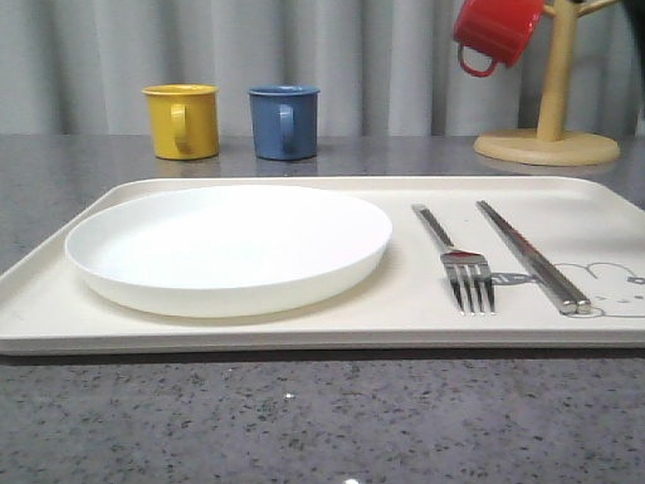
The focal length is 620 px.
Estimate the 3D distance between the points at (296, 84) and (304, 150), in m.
0.221
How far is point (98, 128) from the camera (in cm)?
83.4
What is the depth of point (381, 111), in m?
0.815
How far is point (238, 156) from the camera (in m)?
0.778
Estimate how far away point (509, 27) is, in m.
0.604
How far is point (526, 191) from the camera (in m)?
0.501
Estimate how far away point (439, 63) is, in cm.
80.3
